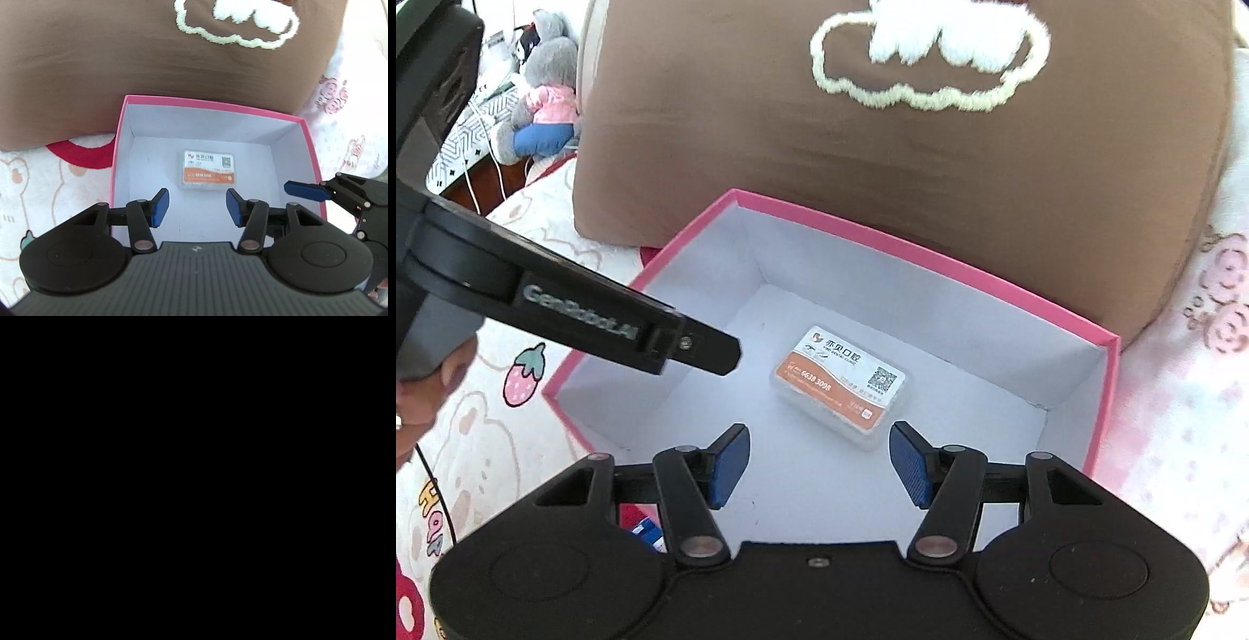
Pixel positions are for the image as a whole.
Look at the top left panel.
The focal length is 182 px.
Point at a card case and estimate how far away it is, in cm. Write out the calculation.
Pixel: (208, 170)
Edges: (206, 189), (209, 151)
Size in the image = sqrt((209 - 206)**2 + (189 - 151)**2) = 38 px
Actual size ~ 5.1 cm
Distance = focal length * actual size / size in the image = 182 * 5.1 / 38 = 24.4 cm
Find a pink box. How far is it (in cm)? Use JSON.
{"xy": [213, 103], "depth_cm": 21.3}
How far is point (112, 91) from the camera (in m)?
0.195
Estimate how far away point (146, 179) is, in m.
0.244
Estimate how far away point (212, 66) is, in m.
0.186
